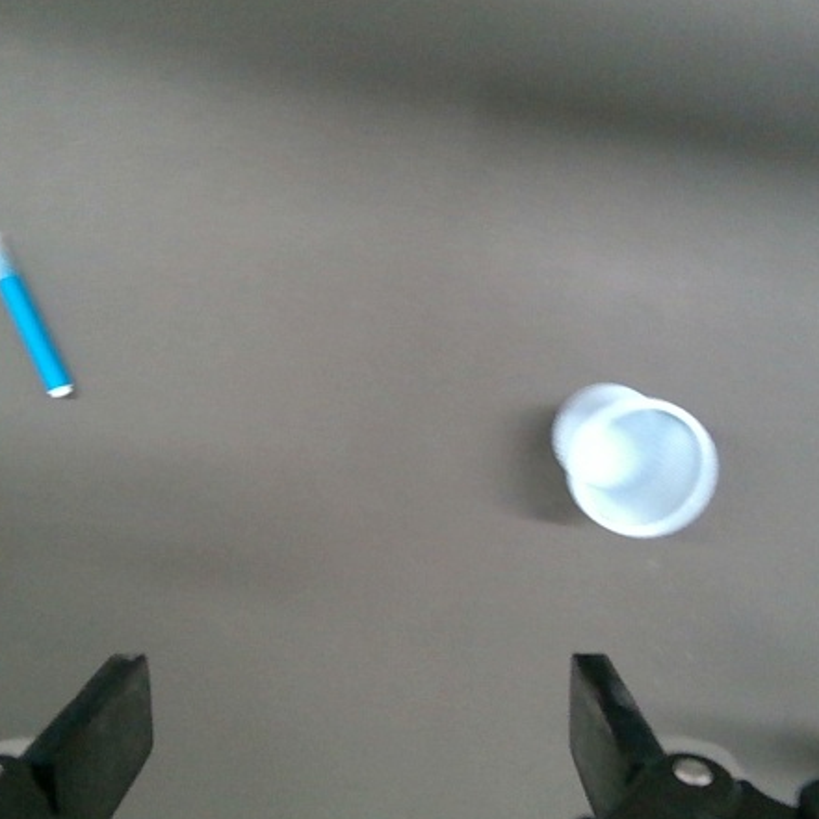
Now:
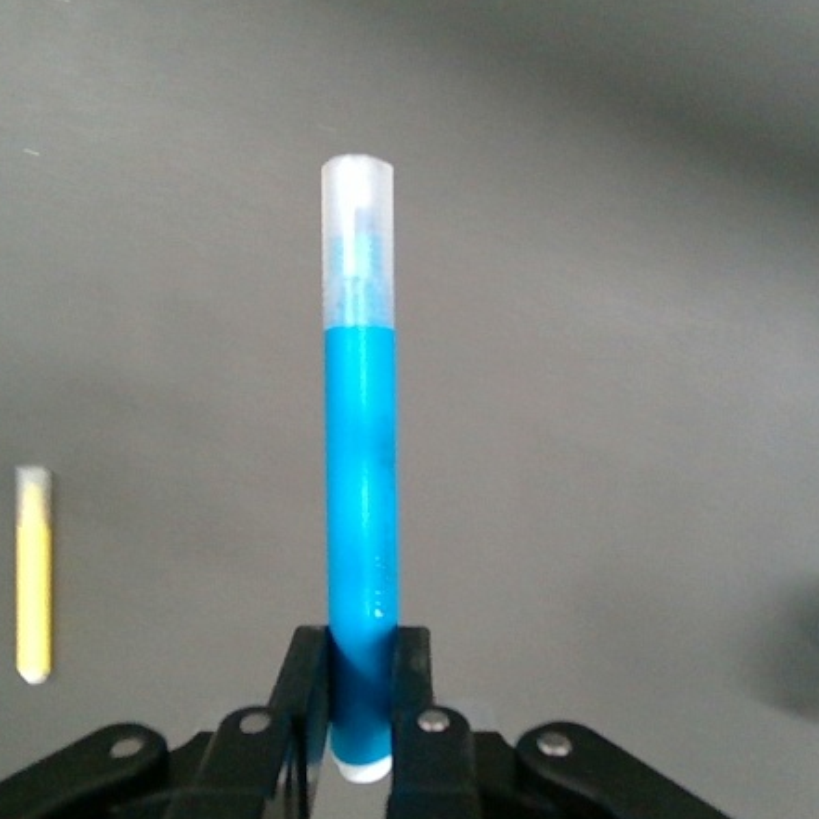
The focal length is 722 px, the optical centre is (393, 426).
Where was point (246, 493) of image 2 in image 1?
[84, 423]
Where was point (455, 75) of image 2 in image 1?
[158, 78]
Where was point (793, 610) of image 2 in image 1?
[525, 435]
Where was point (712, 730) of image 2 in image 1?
[486, 545]
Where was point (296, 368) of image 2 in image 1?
[97, 322]
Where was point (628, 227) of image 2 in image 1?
[314, 162]
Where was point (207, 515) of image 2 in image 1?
[60, 445]
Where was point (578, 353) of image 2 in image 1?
[301, 267]
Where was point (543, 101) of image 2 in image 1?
[226, 82]
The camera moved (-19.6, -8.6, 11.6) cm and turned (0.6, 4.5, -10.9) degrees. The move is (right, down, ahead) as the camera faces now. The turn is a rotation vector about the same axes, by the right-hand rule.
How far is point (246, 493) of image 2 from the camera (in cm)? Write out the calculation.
Match in image 1: (84, 423)
Lens distortion: small
With the camera's turn undone = (84, 423) rotated by (-0.6, -4.5, 10.9) degrees = (21, 364)
Parallax in x = 21 - 246 = -225 px
Pixels from centre = 21 - 393 = -372 px
Depth = (focal length × move right - pixels from centre × move ahead) / parallax = (722 × (-19.6) - (-372) × 11.6) / (-225) = (-14151.2 - (-4315.2)) / (-225) = -9836 / (-225) = 43.7 cm
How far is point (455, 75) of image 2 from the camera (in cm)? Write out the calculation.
Match in image 1: (158, 78)
Lens distortion: small
With the camera's turn undone = (158, 78) rotated by (-0.6, -4.5, 10.9) degrees = (167, 34)
Parallax in x = 167 - 455 = -288 px
Pixels from centre = 167 - 393 = -226 px
Depth = (focal length × move right - pixels from centre × move ahead) / parallax = (722 × (-19.6) - (-226) × 11.6) / (-288) = (-14151.2 - (-2621.6)) / (-288) = -11529.6 / (-288) = 40.0 cm
